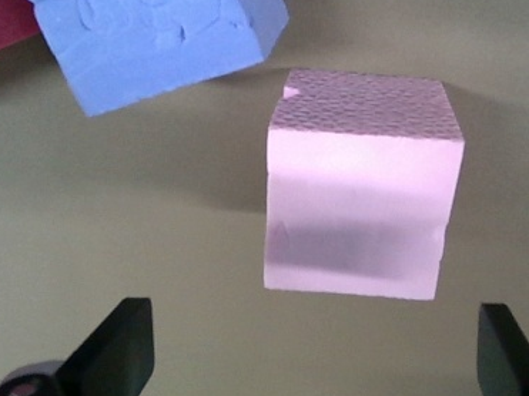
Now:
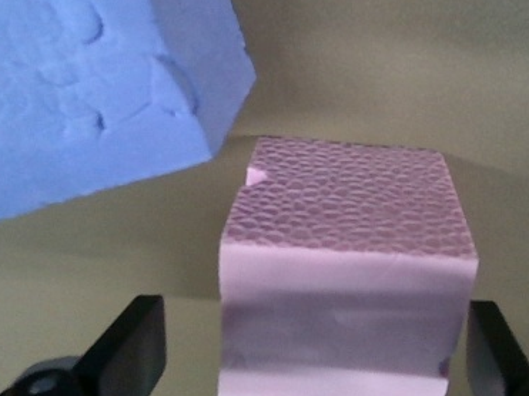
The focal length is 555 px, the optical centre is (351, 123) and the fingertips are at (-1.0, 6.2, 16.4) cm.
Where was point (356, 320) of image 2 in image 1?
[371, 191]
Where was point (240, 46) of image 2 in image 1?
out of view
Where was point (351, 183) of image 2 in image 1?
[366, 97]
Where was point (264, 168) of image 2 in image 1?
[297, 87]
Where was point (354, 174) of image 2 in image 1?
[369, 92]
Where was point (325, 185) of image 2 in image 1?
[346, 98]
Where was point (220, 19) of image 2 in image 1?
out of view
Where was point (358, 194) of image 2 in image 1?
[372, 104]
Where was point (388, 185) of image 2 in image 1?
[396, 99]
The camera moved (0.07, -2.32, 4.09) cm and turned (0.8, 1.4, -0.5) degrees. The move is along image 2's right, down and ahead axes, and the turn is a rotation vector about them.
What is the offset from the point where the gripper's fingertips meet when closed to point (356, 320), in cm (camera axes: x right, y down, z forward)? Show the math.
Same point in image 1: (371, 191)
Lens distortion: small
With the camera's turn undone = (371, 191) rotated by (-0.8, -1.4, 0.5) degrees = (357, 199)
Disparity in y = 199 − 320 = -121 px
Pixels from centre = 199 − 123 = 76 px
Depth = (focal length × move down − pixels from centre × move ahead) / disparity = (555 × (-2.32) − 76 × 4.09) / (-121) = (-1287.6 − 310.84) / (-121) = -1598.44 / (-121) = 13.2 cm
Right of the camera = (x − centre x) × depth / focal length = (356 − 351) × 13.2 / 555 = 0.1 cm
Down from the camera = (y − centre y) × depth / focal length = (320 − 123) × 13.2 / 555 = 4.7 cm
Offset = (right, down, depth) − fingertips = (0.1, 4.7, 13.2) − (-1.0, 6.2, 16.4) = (1.1, -1.5, -3.2) cm
Would closing now pinch that exact spot? maybe
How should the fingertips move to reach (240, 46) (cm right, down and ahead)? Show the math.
Same point in image 1: out of view, so can't triangulate
Estimated depth ≈ 16.1 cm
Right of the camera = (x − centre x) × depth / focal length = (240 − 351) × 16.1 / 555 = -3.2 cm
Down from the camera = (y − centre y) × depth / focal length = (46 − 123) × 16.1 / 555 = -2.2 cm
Offset = (right, down, depth) − fingertips = (-3.2, -2.2, 16.1) − (-1.0, 6.2, 16.4) = (-2.2, -8.4, -0.3) cm
Would closing now pinch that exact spot? no
